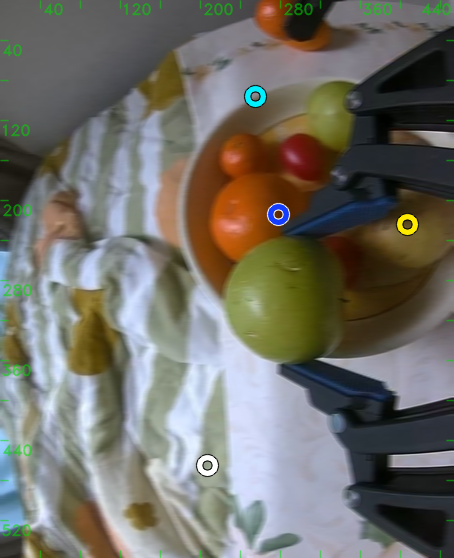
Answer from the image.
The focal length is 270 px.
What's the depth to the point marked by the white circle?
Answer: Approx. 33.8 centimeters
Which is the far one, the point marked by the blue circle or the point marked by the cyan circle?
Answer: The point marked by the cyan circle
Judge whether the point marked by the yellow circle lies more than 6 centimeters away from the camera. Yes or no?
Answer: Yes
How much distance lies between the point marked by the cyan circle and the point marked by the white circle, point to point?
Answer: Approx. 45.7 centimeters
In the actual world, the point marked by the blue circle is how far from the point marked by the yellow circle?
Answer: Approx. 6.7 centimeters
